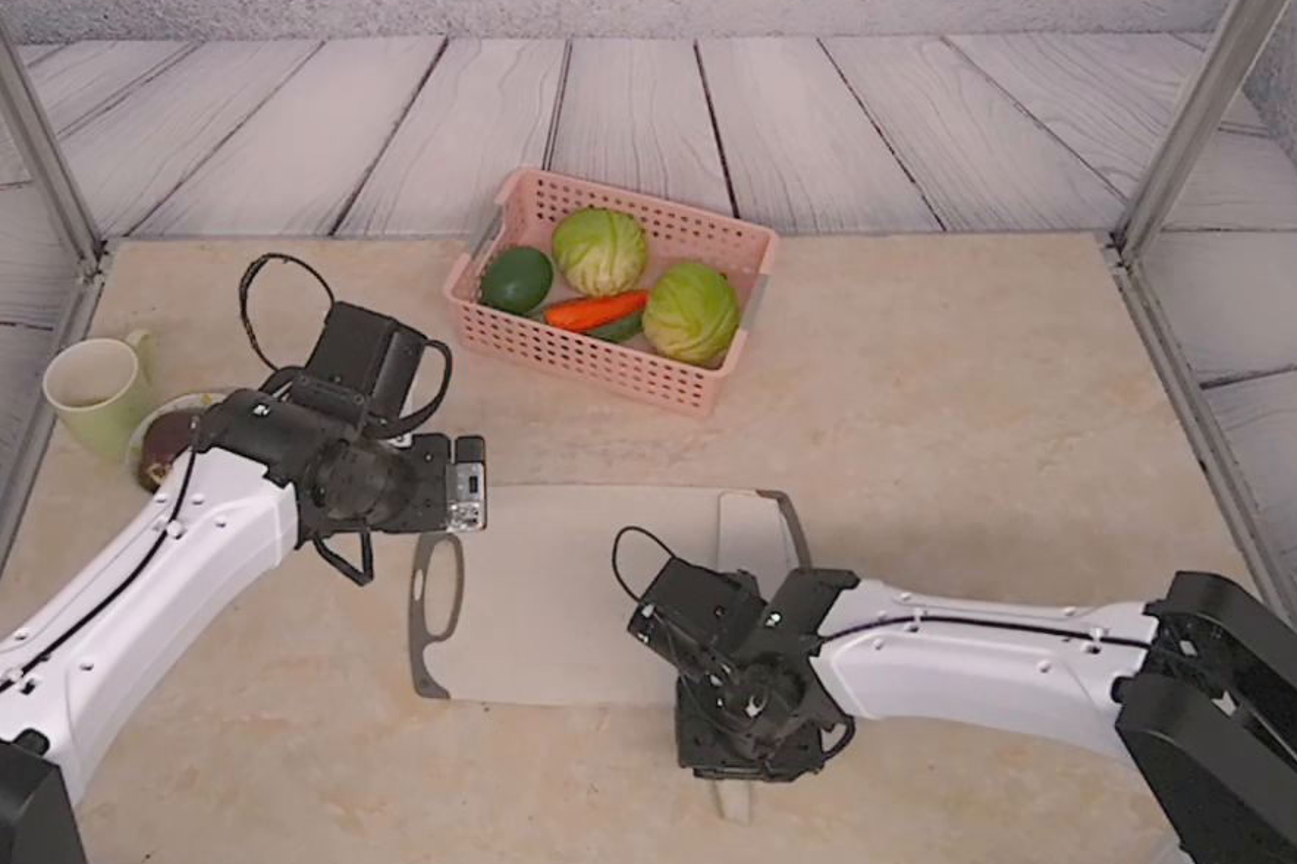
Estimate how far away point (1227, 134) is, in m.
1.114
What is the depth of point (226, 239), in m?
1.257
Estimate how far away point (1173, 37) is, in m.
1.077
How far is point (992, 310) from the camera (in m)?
1.178
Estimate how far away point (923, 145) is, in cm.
118.1
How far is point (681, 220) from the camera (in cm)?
116.9
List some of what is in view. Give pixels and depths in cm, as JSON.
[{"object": "orange carrot", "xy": [577, 317], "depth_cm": 112.9}, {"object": "green avocado", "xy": [515, 277], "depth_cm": 114.4}, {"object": "pink plastic basket", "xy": [533, 204], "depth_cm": 122.1}]
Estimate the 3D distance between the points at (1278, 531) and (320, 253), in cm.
100.1
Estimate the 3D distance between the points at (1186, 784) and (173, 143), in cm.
104.8
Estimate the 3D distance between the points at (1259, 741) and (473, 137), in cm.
87.1
